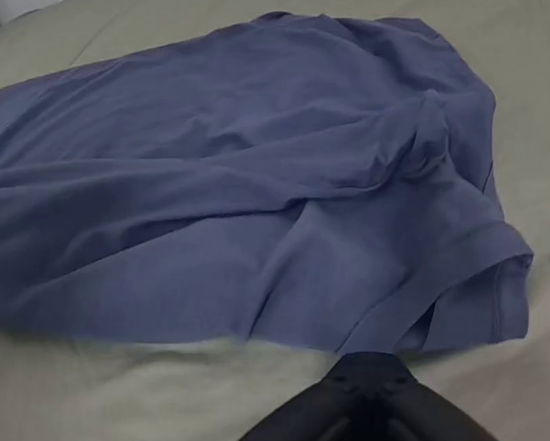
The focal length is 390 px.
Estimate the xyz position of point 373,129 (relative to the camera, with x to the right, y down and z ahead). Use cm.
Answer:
(5.6, -5.3, 21.4)

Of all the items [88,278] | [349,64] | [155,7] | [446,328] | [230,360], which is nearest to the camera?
[446,328]

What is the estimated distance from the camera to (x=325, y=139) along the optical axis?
0.22 m

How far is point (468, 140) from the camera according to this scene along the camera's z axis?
199mm

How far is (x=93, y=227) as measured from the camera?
23.4cm

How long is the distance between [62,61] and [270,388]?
0.59 metres

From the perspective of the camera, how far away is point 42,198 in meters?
0.25

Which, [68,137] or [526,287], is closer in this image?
[526,287]

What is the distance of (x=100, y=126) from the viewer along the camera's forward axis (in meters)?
0.35

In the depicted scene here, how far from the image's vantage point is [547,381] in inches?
5.18

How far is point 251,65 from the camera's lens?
328mm

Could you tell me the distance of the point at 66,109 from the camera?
1.305 feet

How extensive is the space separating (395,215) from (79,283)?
0.581 feet

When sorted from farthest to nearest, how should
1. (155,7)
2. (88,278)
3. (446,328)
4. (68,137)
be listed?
(155,7), (68,137), (88,278), (446,328)

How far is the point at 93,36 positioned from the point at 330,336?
2.106 feet

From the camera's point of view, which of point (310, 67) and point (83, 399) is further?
point (310, 67)

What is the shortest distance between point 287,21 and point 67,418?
359mm

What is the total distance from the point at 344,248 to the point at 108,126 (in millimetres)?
266

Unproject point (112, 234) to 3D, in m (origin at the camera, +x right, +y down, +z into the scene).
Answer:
(-0.099, 0.010, 0.224)

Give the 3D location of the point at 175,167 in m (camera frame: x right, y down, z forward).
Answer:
(-0.061, -0.031, 0.231)

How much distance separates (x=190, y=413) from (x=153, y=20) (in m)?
0.56

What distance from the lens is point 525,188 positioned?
19.4 cm

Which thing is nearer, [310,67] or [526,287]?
[526,287]
